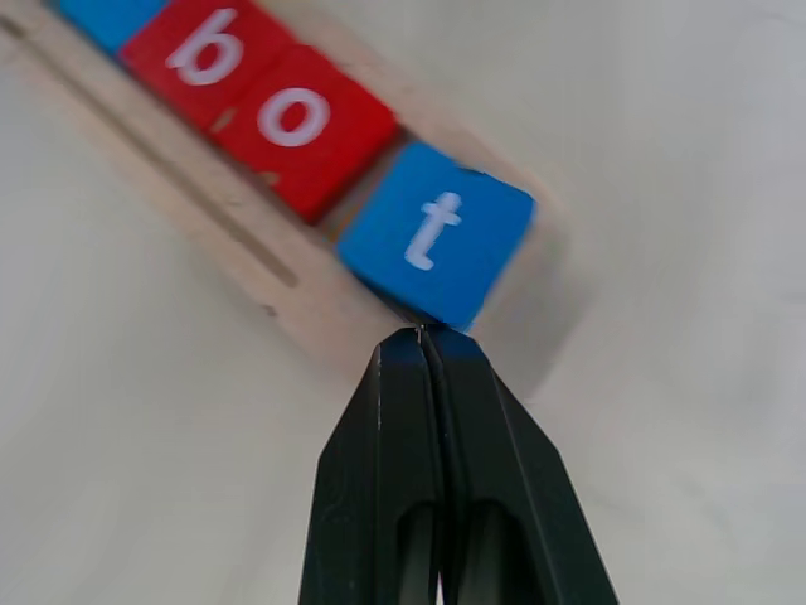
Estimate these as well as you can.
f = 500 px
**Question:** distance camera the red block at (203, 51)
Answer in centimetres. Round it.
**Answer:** It's roughly 12cm from the lens.

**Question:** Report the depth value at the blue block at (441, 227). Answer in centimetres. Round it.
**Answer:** Approximately 10cm.

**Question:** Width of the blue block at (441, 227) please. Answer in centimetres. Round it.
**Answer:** I'd put it at 3cm.

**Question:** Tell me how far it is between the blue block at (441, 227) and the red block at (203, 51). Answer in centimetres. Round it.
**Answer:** roughly 7cm

